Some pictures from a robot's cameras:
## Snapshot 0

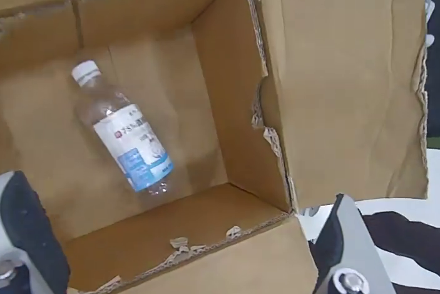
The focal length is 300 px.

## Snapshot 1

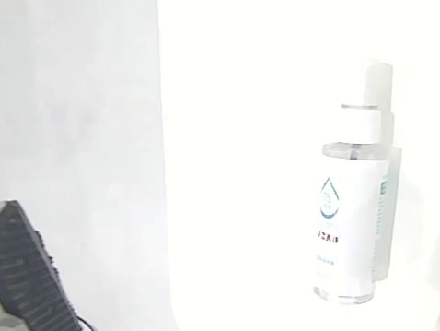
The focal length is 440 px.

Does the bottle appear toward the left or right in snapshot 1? Right.
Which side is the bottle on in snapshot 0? Left.
